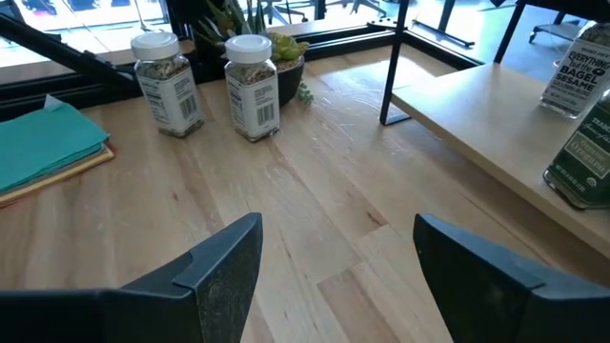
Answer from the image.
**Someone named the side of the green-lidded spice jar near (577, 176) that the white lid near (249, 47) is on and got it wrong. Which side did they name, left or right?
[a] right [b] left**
a

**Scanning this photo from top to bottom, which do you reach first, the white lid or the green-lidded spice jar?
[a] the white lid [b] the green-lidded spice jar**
a

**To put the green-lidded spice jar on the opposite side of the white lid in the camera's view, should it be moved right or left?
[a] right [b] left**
b

